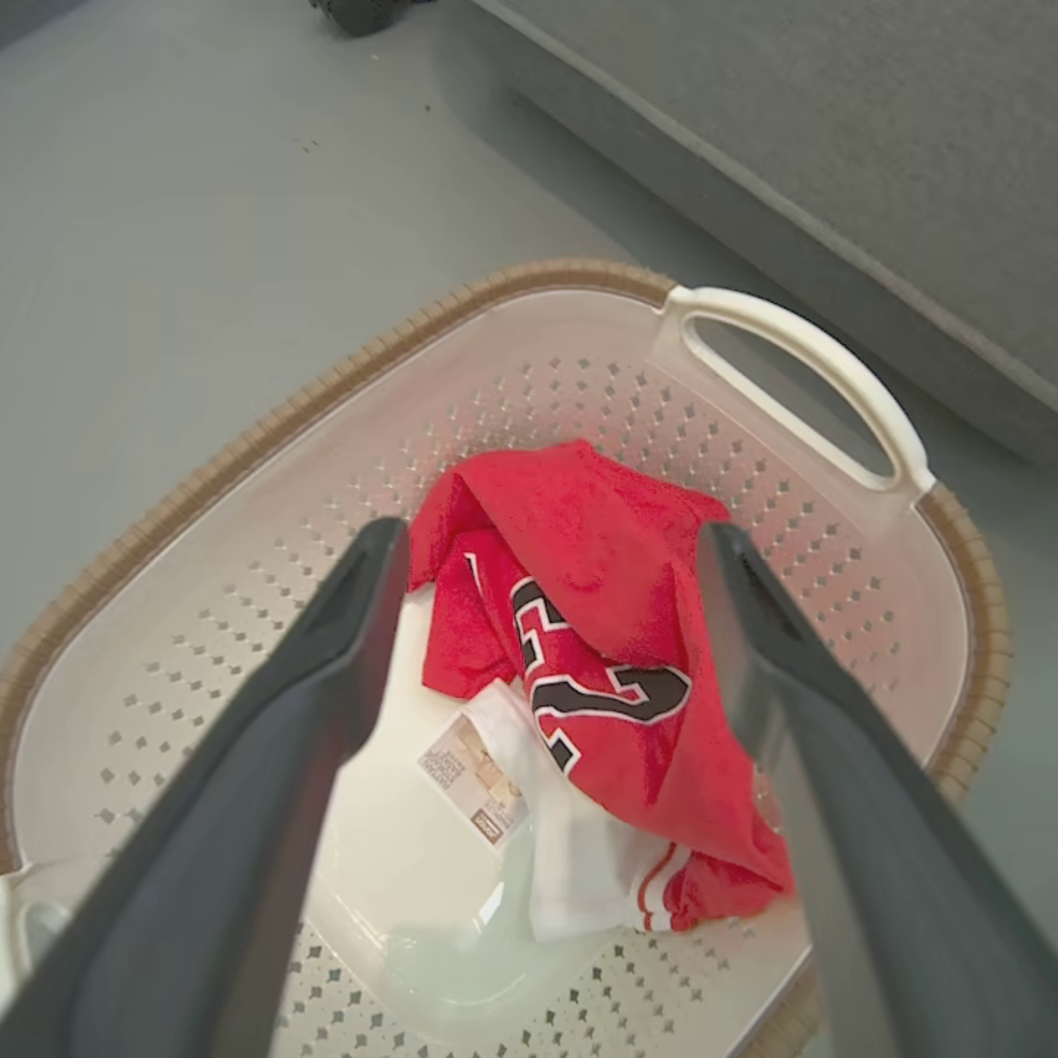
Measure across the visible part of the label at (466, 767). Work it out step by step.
Physical span ~ 5.2 cm
Edges: (440, 738), (514, 821)
Apparent span = sqrt((514 - 440)**2 + (821 - 738)**2) = 111 px
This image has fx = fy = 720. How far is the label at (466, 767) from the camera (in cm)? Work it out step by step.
Distance from the camera = focal length * physical span / apparent span = 720 * 5.2 / 111 = 33.7 cm
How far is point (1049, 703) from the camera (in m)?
0.367
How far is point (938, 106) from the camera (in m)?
0.254
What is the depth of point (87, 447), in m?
0.413
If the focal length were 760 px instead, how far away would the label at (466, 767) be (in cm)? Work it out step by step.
Distance from the camera = focal length * physical span / apparent span = 760 * 5.2 / 111 = 35.6 cm
